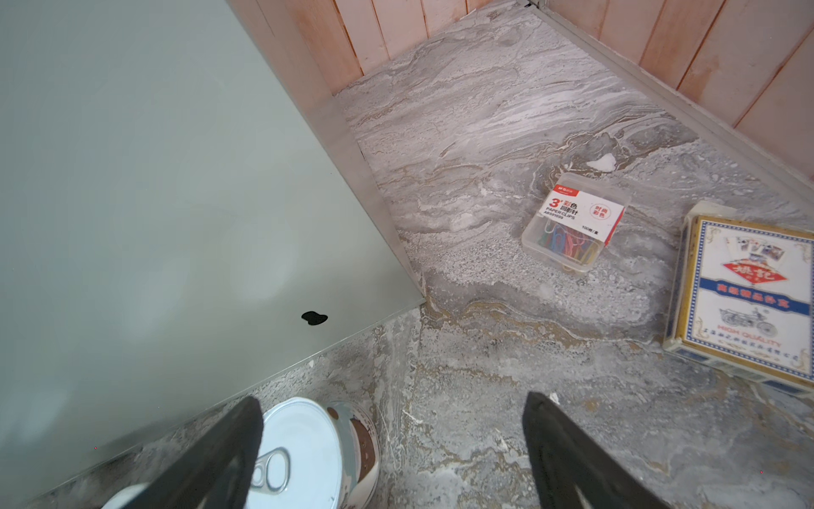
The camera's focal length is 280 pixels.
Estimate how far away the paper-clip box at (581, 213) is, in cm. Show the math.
True size ≈ 7.1 cm
Opposite edges: (551, 259), (602, 181)
Apparent size = √((602 − 551)² + (259 − 181)²) = 93 px
Distance = focal length × true size ÷ apparent size = 280 × 7.1 ÷ 93 = 21.4 cm
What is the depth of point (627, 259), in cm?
21.3
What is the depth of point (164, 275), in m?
0.131
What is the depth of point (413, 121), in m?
0.363
